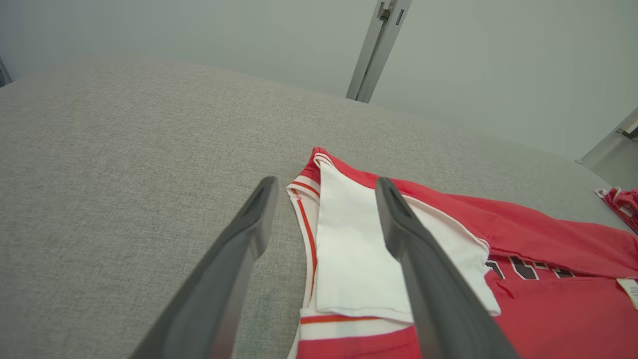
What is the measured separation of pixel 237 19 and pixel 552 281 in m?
0.72

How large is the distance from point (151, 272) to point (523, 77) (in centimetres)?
97.5

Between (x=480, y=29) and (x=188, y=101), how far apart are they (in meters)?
0.73

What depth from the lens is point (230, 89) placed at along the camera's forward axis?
1.104ft

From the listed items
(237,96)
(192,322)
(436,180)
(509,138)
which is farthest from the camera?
(509,138)

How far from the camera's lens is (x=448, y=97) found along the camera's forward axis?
0.74 metres

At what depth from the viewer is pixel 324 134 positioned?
0.30 m

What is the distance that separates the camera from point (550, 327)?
181 mm

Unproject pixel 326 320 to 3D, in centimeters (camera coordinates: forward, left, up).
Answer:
(15.2, -0.5, -9.4)

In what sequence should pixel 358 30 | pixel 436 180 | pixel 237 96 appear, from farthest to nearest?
pixel 358 30 > pixel 237 96 > pixel 436 180

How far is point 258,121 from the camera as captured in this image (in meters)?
0.29

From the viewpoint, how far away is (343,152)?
283 mm

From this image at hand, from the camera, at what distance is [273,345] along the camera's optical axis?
0.14 metres

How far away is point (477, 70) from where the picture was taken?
0.69 meters

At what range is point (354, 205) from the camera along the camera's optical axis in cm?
22.4

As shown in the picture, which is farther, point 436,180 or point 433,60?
point 433,60

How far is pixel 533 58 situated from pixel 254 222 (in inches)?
36.79

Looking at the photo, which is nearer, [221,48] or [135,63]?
[135,63]

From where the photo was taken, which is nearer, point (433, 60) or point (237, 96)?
point (237, 96)

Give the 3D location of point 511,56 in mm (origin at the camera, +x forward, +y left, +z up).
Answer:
(664, -545, 328)

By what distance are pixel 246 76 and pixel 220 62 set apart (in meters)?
0.32

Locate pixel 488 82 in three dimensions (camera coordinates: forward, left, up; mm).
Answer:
(713, -509, 270)
